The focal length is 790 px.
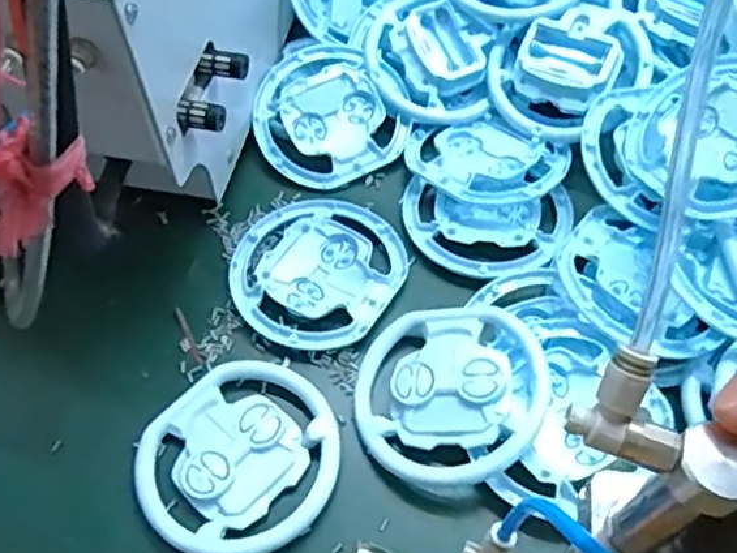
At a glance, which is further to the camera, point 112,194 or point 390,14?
point 390,14

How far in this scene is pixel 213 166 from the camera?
0.498 m

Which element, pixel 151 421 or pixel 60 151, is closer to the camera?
pixel 60 151

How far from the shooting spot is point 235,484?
1.344ft

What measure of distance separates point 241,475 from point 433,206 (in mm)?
204

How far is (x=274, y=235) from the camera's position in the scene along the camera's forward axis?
0.499 m

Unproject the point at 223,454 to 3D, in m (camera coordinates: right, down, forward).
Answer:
(-0.075, 0.092, 0.415)

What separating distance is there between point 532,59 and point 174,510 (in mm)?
350

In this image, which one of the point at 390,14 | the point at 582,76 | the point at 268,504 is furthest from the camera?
the point at 390,14

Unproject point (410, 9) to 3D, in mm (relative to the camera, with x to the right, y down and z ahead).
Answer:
(29, -186, 545)

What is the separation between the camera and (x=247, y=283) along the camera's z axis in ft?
1.567

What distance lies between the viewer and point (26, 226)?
10.24 inches

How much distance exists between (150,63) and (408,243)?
19.3 cm

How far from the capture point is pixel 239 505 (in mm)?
408

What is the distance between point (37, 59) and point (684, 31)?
439 millimetres

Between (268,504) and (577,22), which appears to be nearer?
(268,504)

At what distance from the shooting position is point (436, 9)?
1.781 feet

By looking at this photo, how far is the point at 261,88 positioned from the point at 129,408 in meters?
0.233

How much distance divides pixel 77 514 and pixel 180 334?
0.360ft

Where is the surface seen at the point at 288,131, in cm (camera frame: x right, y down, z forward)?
(-5.4, -9.9, 53.4)

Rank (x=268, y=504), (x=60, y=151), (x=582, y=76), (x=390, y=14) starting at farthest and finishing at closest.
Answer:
(x=390, y=14) → (x=582, y=76) → (x=268, y=504) → (x=60, y=151)

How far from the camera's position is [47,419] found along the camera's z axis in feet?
1.466

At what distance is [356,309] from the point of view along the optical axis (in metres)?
0.467
